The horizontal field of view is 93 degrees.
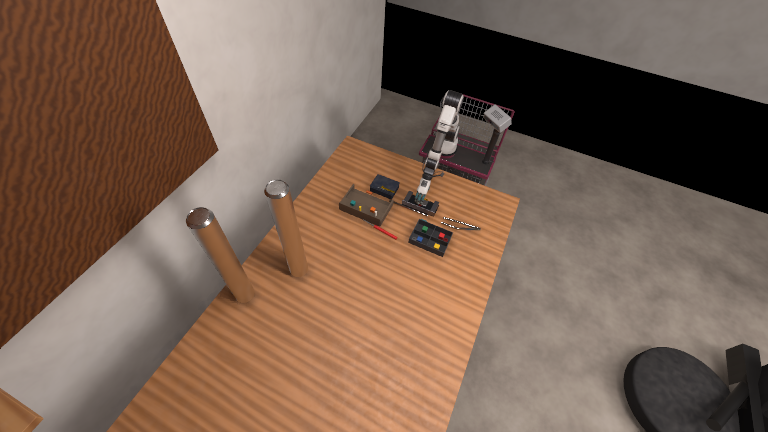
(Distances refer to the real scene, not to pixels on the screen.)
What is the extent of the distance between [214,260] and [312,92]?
1.802m

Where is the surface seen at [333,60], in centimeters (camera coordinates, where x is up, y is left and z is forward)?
(128.1, 41.6, 301.8)

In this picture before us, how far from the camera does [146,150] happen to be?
163.8 centimetres

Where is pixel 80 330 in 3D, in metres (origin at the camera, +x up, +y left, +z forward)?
(-0.553, 1.466, 1.769)

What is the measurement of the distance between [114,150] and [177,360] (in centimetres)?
98.1

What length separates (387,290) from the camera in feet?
6.516

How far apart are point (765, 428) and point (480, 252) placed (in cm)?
201.1

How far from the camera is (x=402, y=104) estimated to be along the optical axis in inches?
170.68

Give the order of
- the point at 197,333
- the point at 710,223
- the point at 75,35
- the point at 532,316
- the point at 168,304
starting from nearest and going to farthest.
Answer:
1. the point at 75,35
2. the point at 197,333
3. the point at 168,304
4. the point at 532,316
5. the point at 710,223

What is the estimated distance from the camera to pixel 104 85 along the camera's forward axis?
1.371m

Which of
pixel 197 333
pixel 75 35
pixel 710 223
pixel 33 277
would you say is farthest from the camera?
pixel 710 223

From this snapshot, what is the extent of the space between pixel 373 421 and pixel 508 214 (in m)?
1.442

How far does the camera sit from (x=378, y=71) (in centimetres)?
399.9

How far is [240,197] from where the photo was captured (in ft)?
8.370

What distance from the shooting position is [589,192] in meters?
3.648

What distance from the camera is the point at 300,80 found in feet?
8.817

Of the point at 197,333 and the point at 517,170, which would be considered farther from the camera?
the point at 517,170

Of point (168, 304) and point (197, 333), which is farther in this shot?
point (168, 304)

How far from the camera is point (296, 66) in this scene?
2.577 m

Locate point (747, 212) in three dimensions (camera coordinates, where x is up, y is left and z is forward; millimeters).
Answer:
(34, -3570, 3597)

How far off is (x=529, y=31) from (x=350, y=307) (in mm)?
5171

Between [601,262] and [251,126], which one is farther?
[601,262]

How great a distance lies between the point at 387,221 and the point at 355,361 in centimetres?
84.8
